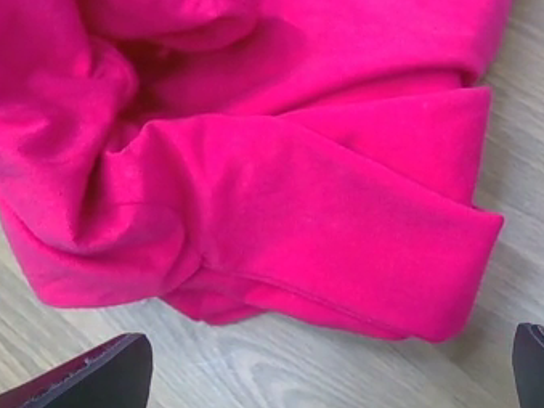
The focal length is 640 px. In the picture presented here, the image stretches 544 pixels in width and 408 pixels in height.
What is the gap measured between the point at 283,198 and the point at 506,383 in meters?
0.12

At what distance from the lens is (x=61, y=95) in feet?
0.77

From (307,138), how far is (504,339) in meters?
0.12

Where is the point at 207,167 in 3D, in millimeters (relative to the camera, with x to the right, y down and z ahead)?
(-24, -13, 248)

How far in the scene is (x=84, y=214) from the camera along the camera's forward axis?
0.744 ft

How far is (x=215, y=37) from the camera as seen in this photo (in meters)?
0.26

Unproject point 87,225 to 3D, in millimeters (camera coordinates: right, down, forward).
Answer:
(-62, 8, 226)

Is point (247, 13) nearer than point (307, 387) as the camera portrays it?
Yes

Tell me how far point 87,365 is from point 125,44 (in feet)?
0.57

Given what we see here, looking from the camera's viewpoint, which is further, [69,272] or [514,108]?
[514,108]

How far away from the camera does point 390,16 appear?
0.814 feet

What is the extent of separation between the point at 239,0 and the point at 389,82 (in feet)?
0.20

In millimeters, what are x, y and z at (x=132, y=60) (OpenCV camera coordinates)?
(-59, -61, 288)

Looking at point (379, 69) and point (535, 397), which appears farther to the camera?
point (379, 69)

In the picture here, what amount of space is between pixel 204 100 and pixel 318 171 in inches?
2.63

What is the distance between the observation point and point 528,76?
0.27 m

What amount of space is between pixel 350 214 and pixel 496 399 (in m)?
0.10

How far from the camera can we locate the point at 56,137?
0.23 m

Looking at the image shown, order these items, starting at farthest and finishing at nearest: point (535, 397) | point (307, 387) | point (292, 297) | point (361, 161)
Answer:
point (307, 387), point (292, 297), point (361, 161), point (535, 397)

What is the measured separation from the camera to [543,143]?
26.2 cm

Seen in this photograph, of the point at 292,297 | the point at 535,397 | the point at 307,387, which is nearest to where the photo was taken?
the point at 535,397

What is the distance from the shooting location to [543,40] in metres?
0.27

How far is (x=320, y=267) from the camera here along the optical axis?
0.24 metres
